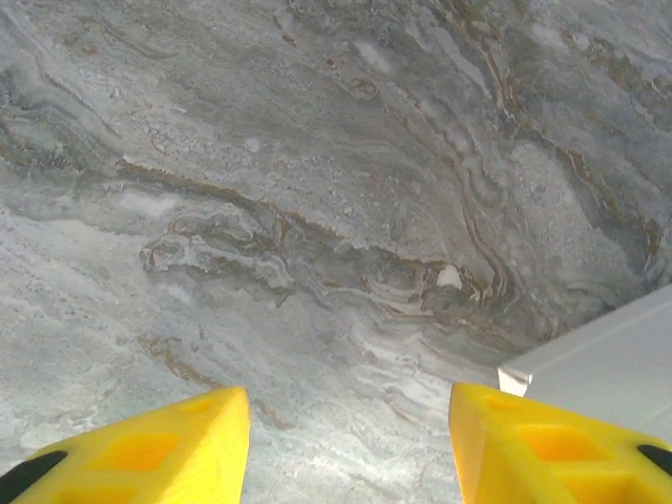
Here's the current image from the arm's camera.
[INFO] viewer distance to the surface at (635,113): 36.1 centimetres.
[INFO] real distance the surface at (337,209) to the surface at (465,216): 10.4 centimetres.
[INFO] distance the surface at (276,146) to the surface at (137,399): 20.0 centimetres.
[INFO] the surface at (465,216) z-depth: 32.7 centimetres.
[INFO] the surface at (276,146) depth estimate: 29.6 centimetres.
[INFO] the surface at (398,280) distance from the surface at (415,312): 2.8 centimetres.
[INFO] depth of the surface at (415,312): 31.9 centimetres.
